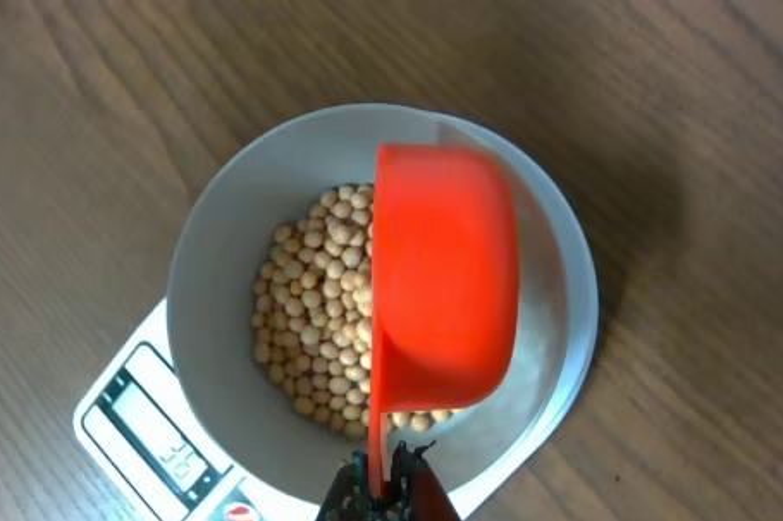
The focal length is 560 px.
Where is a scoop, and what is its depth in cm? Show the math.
Pixel: (444, 214)
Opposite edges: (373, 318), (516, 321)
Size in the image = sqrt((516 - 373)^2 + (321 - 318)^2) = 143 px
Actual size: about 2.8 cm
Distance from the camera = focal length * actual size / size in the image = 560 * 2.8 / 143 = 11.0 cm
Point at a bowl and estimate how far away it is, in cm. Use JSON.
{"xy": [314, 153], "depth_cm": 18.1}
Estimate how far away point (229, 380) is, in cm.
18.6
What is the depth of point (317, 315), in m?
0.197
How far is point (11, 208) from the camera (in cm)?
28.4
